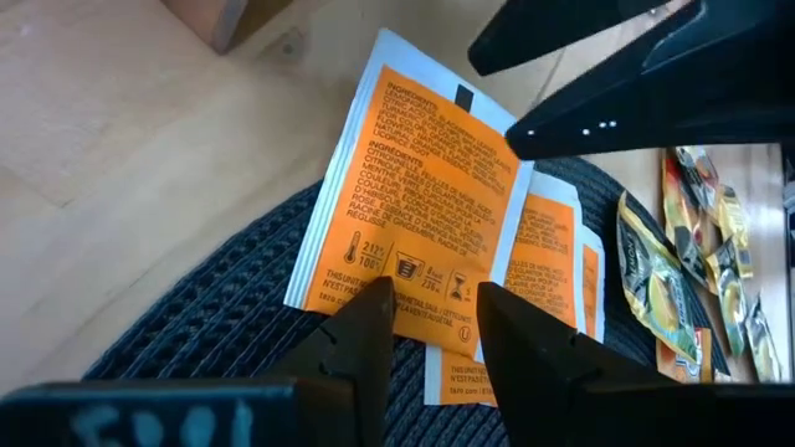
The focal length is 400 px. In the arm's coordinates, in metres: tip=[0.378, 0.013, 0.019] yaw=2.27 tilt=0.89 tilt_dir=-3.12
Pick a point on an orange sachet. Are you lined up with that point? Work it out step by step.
Orange sachet: pixel (416, 205)
Going straight down, the gripper lands at: (430, 298)
Gap right in the picture ~ -0.007 m
Gap up in the picture ~ 0.024 m
Picture right, in the arm's axes = (cos(yaw), sin(yaw)) = (cos(2.27), sin(2.27)) = (-0.644, 0.765)
Picture up, in the arm's axes = (-sin(yaw), cos(yaw)) = (-0.765, -0.644)
Move = gap right * picture right + gap up * picture up = -0.007 * (-0.644, 0.765) + 0.024 * (-0.765, -0.644) = (-0.014, -0.021) m
Goal = tip + move = (0.378, 0.013) + (-0.014, -0.021) = (0.364, -0.008) m
Length of the move = sqrt((-0.014)**2 + (-0.021)**2) = 0.025 m
Lined up (within 0.02 m)? 0.025 >= 0.02, so no
